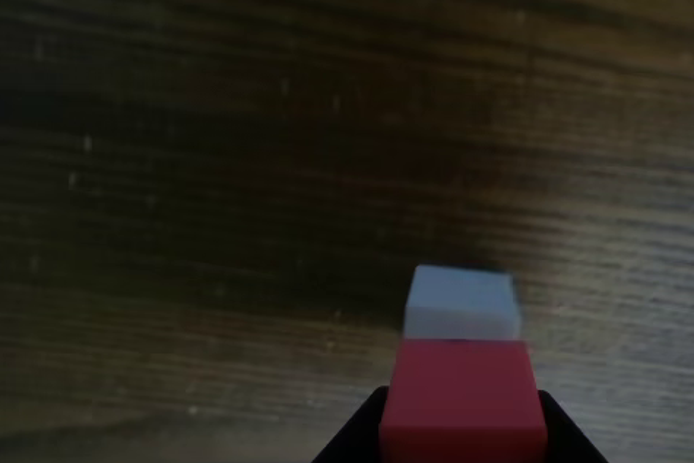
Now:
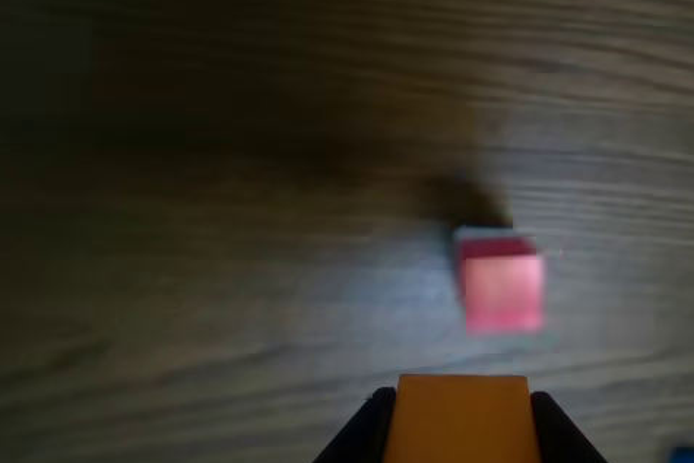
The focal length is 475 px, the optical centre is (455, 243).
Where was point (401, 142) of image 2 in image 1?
[337, 126]
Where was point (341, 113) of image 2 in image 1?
[242, 74]
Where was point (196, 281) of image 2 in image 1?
[35, 314]
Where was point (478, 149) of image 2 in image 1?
[461, 144]
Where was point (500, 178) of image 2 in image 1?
[494, 193]
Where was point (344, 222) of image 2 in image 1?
[248, 245]
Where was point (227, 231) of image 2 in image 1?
[76, 246]
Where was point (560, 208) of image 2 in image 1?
[588, 245]
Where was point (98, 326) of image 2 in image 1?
out of view
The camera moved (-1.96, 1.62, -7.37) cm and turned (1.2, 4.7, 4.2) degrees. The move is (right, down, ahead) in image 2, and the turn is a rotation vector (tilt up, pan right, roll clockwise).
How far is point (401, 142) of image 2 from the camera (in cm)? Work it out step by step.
Same point in image 1: (337, 126)
Lens distortion: small
Corrected for the turn = (337, 126) rotated by (-1.2, -4.7, -4.2) degrees = (287, 144)
Parallax in x = 287 - 401 = -114 px
Pixels from centre = 287 - 455 = -168 px
Depth = (focal length × move right - pixels from centre × move ahead) / parallax = (475 × (-1.96) - (-168) × (-7.37)) / (-114) = (-931 - 1238.16) / (-114) = -2169.16 / (-114) = 19.0 cm
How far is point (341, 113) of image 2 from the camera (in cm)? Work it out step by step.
Same point in image 1: (242, 74)
Lens distortion: small
Corrected for the turn = (242, 74) rotated by (-1.2, -4.7, -4.2) degrees = (183, 96)
Parallax in x = 183 - 341 = -158 px
Pixels from centre = 183 - 455 = -272 px
Depth = (focal length × move right - pixels from centre × move ahead) / parallax = (475 × (-1.96) - (-272) × (-7.37)) / (-158) = (-931 - 2004.64) / (-158) = -2935.64 / (-158) = 18.6 cm
